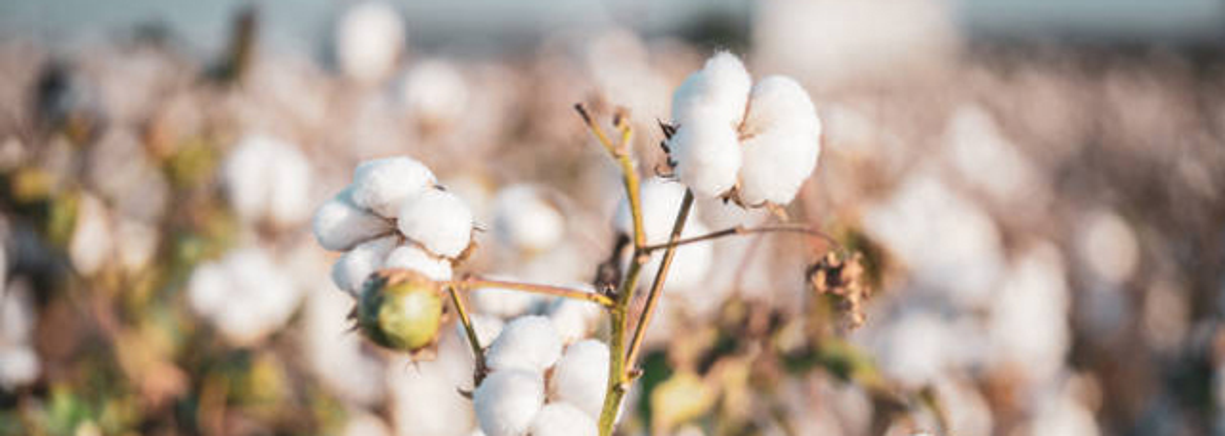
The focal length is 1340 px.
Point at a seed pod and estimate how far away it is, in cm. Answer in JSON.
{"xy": [400, 310], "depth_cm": 53.6}
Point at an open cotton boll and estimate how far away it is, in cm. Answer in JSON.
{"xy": [778, 142], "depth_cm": 56.2}
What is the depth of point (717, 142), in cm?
54.8
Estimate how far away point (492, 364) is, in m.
0.569
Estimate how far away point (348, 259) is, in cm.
58.8
